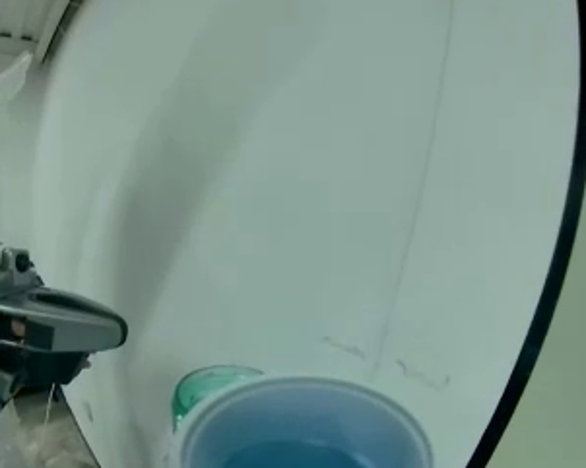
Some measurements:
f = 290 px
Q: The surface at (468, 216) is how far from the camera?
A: 187 millimetres.
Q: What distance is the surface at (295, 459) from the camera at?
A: Its depth is about 85 millimetres.
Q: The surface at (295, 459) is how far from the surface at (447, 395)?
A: roughly 145 millimetres
